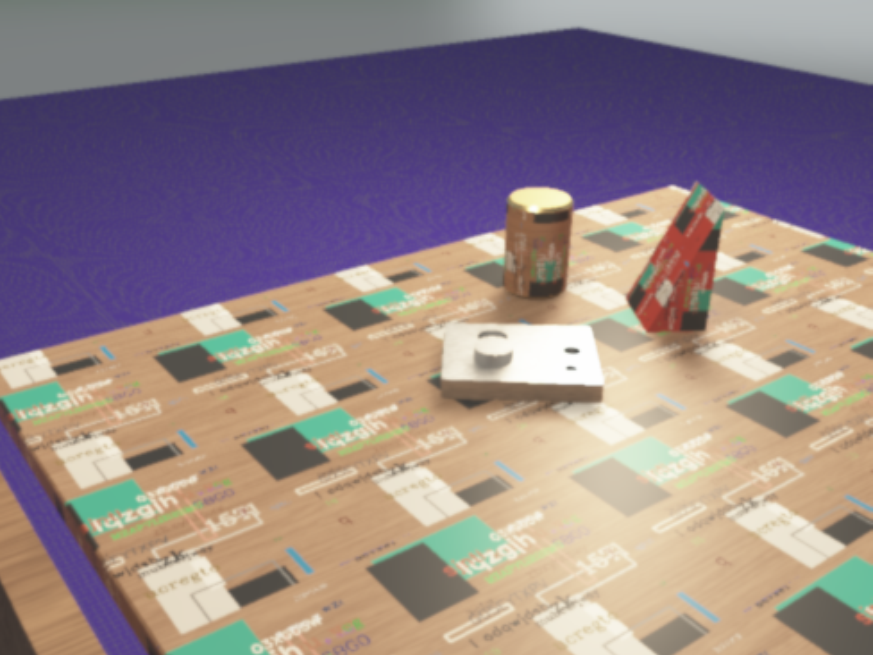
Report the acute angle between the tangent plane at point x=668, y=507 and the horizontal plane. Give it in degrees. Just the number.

0

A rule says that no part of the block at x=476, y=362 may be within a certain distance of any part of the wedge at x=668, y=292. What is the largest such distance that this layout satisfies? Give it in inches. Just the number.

2.8

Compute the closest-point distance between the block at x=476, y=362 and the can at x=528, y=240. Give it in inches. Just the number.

4.1

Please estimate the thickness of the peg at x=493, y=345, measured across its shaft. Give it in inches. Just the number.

1.5

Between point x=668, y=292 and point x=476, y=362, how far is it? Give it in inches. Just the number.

9.4

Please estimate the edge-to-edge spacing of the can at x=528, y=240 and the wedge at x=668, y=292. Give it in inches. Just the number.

2.6

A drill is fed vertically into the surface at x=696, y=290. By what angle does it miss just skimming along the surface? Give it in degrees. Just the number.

0

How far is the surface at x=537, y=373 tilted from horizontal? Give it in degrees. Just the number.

1

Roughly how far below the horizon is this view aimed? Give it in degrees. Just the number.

26

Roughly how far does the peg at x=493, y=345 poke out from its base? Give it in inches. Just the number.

0.6

